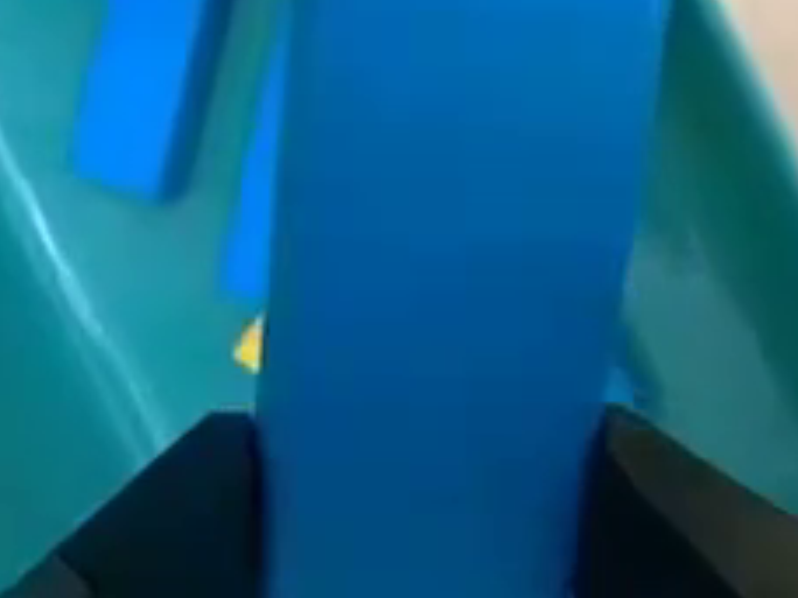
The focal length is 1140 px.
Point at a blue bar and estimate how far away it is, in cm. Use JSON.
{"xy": [474, 145], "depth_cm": 9.1}
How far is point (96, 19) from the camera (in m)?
0.266
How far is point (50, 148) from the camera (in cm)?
27.6
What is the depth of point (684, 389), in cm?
23.6
